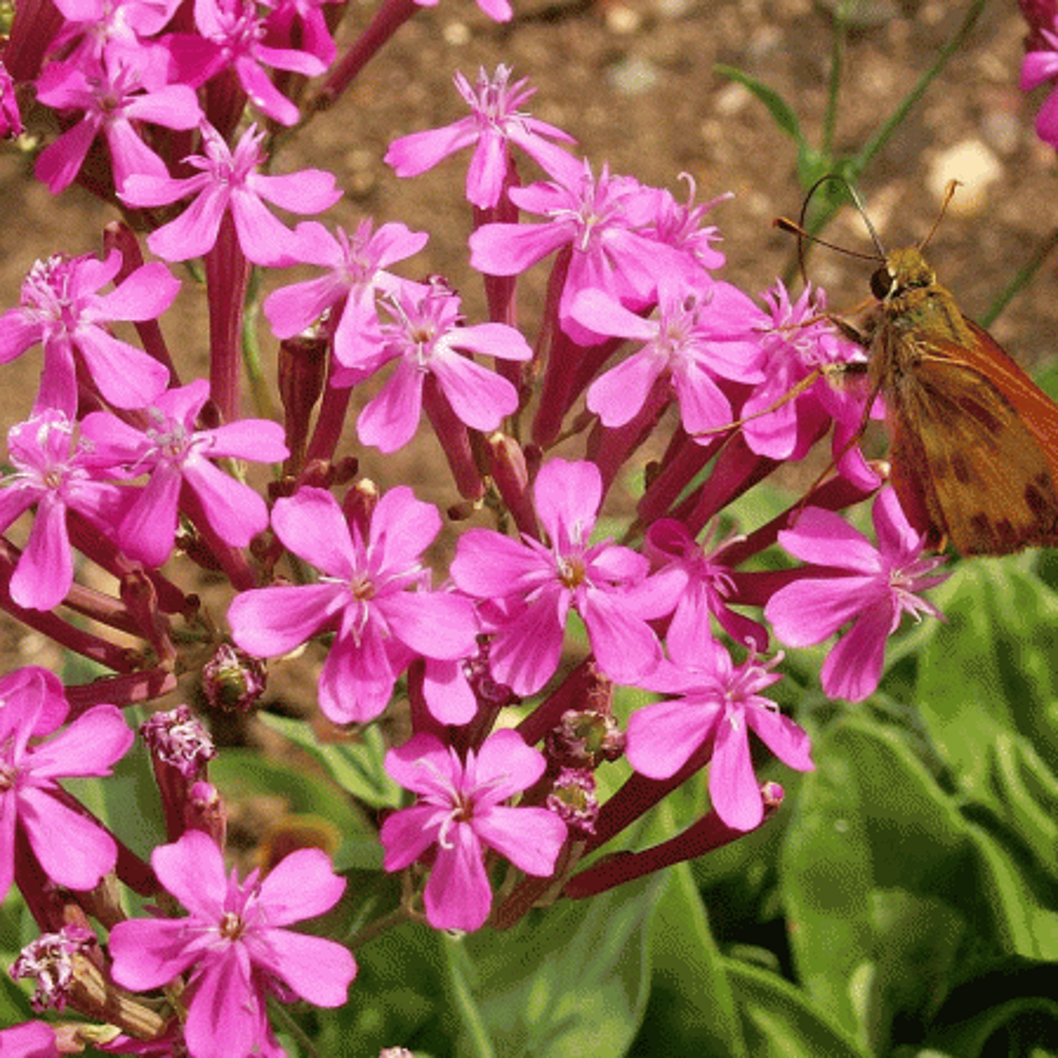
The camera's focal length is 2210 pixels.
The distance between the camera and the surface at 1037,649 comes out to 203 millimetres.
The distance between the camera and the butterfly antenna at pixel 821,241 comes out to 170 millimetres.
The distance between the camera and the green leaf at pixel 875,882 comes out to 191 millimetres.
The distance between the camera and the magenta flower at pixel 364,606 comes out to 141 millimetres.
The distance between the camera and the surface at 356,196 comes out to 283 millimetres.
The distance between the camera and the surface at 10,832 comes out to 138 millimetres.
